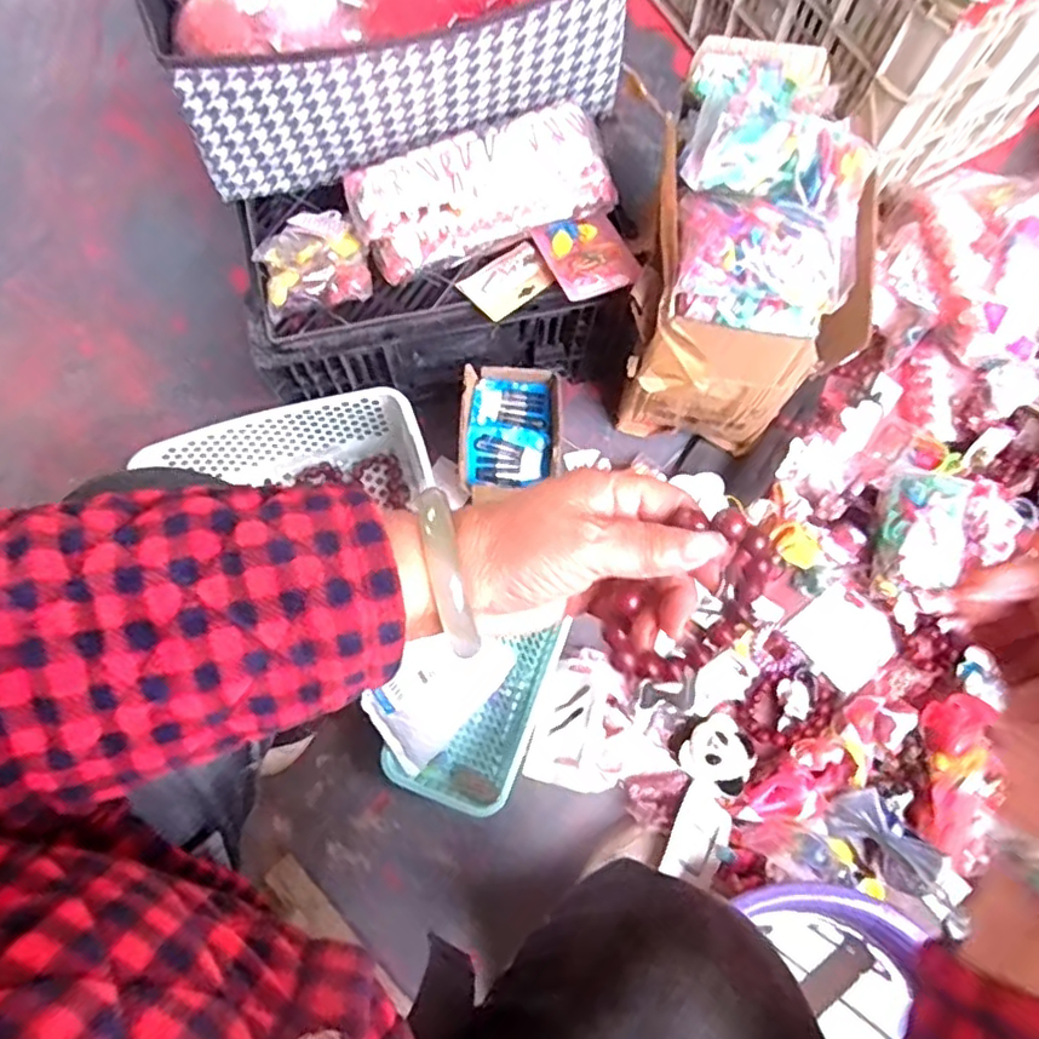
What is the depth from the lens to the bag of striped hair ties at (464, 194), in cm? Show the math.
Edge pixels: (357, 233), (601, 151)
Real size across the line of sight ≈ 23.6 cm
Size in the image = √((601 - 357)² + (233 - 151)²) = 257 px
Focal length ≈ 730 px
Distance from the camera = focal length · real size / size in the image = 730 · 23.6 / 257 = 67.0 cm
